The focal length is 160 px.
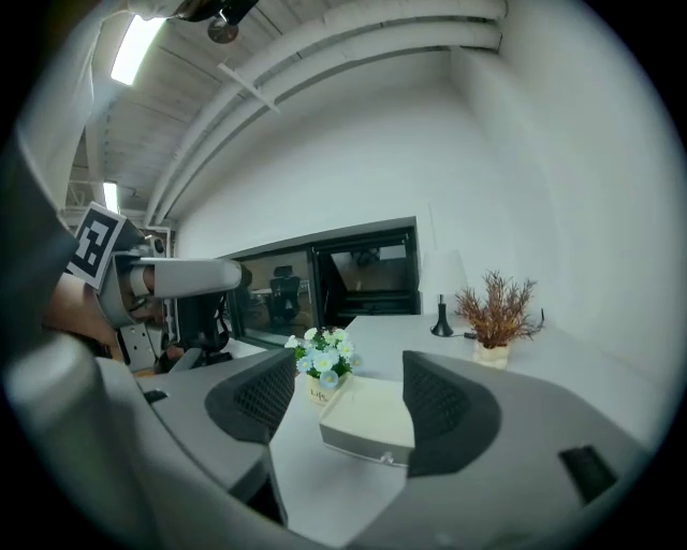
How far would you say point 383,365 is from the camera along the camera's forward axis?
1.541ft

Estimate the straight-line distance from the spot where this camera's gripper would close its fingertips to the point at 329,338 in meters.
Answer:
0.275

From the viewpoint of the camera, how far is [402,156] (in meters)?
0.897

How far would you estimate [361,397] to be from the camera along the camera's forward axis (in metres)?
0.266

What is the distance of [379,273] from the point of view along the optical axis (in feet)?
4.505

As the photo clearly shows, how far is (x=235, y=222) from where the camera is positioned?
60.66 inches

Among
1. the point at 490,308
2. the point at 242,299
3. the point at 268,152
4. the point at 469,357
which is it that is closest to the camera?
the point at 490,308

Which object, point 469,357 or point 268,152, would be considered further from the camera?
point 268,152

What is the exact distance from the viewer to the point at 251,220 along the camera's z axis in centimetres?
143.4

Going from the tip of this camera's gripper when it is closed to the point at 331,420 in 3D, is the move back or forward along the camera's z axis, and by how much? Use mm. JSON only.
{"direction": "forward", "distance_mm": 109}

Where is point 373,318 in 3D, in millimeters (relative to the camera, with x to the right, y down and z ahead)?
(164, 296, 963)

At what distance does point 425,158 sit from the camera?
840 millimetres

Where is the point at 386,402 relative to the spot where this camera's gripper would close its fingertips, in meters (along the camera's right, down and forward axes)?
(0.082, 0.191, 0.138)

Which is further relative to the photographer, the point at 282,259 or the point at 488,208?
the point at 282,259

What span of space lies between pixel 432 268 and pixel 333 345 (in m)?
0.484

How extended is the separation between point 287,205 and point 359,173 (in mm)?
644

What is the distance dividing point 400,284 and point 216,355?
2.243 m

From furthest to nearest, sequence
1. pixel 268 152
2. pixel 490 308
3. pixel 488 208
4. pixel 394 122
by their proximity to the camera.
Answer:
pixel 268 152, pixel 394 122, pixel 488 208, pixel 490 308

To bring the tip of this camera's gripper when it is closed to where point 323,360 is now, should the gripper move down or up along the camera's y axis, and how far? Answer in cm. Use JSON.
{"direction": "down", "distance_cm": 12.1}

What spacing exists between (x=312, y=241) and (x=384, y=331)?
3.349ft

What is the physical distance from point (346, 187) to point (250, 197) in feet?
3.512

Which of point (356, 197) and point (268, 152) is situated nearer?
point (356, 197)

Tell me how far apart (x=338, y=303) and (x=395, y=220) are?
968 mm

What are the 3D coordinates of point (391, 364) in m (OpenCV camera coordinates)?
(0.146, 0.307, 0.472)

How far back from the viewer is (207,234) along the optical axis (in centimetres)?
181.5

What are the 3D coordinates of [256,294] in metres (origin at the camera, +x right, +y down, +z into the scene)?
(-1.173, 0.317, 1.921)

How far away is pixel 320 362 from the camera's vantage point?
0.282 m
